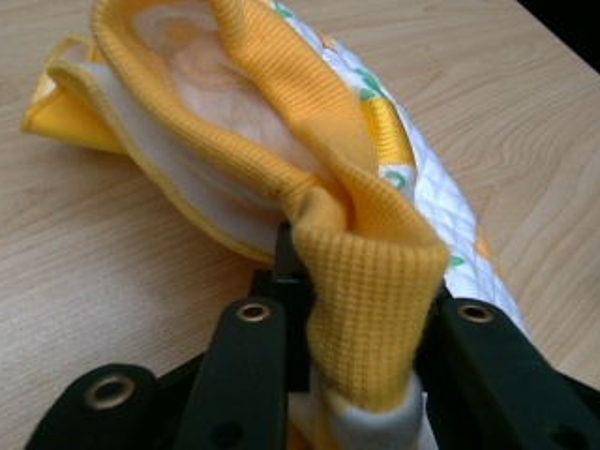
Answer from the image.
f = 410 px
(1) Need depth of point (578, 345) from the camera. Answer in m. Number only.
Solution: 0.200
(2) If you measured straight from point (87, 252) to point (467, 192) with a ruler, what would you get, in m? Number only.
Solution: 0.197
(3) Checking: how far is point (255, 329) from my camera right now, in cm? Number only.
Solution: 6.9
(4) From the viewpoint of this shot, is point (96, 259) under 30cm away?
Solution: yep
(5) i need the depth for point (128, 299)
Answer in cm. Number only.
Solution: 15.5
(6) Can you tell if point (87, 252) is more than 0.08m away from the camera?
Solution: yep
